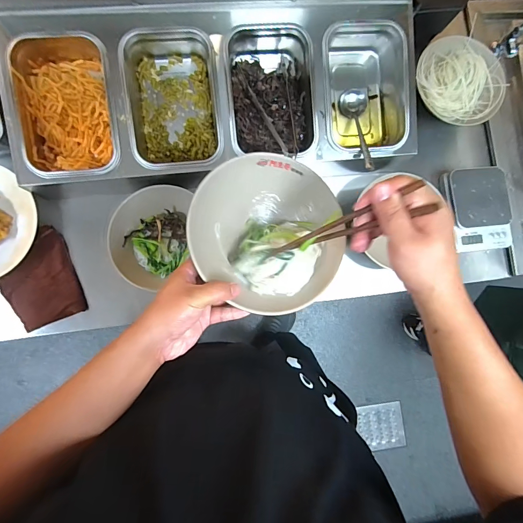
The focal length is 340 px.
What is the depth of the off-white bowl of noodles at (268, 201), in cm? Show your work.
Edges: (266, 153), (266, 315)
True size ≈ 22.2 cm
Size in pixels = 315 − 153 = 162 px
Distance from the camera = focal length × true size ÷ size in pixels = 340 × 22.2 ÷ 162 = 46.6 cm
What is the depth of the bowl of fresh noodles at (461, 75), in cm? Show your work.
Edges: (415, 80), (506, 80)
True size ≈ 21.0 cm
Size in pixels = 506 − 415 = 91 px
Distance from the camera = focal length × true size ÷ size in pixels = 340 × 21.0 ÷ 91 = 78.5 cm
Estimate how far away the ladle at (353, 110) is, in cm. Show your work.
Edges: (360, 89), (366, 169)
True size ≈ 16.2 cm
Size in pixels = √((366 − 360)² + (169 − 89)²) = 80 px
Distance from the camera = focal length × true size ÷ size in pixels = 340 × 16.2 ÷ 80 = 68.8 cm
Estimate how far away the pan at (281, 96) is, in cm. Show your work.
Edges: (266, 25), (272, 152)
True size ≈ 24.3 cm
Size in pixels = √((272 − 266)² + (152 − 25)²) = 127 px
Distance from the camera = focal length × true size ÷ size in pixels = 340 × 24.3 ÷ 127 = 65.1 cm
